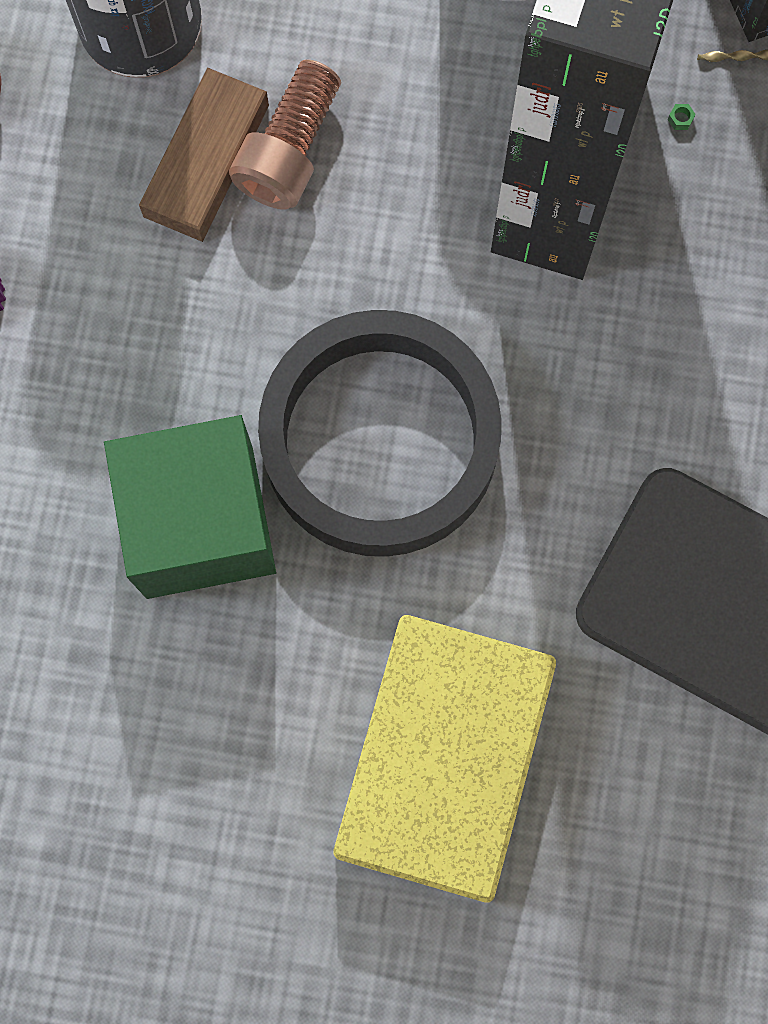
- object length the sponge near [445, 758]: 4in
- the roll of tape_width: 4in
- distant one of the box near [572, 125], the roll of tape: the roll of tape
- the sponge near [445, 758] depth value: 25in
